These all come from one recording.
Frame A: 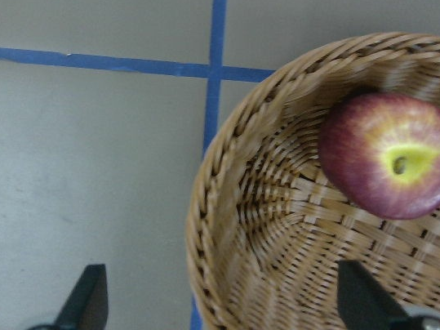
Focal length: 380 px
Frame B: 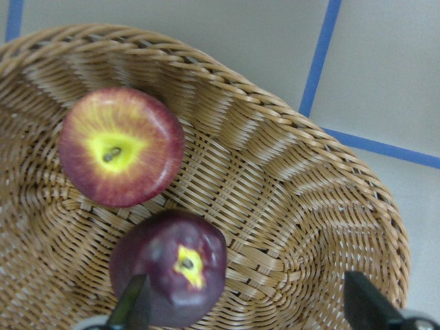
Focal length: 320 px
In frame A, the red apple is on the right.
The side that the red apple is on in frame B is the left.
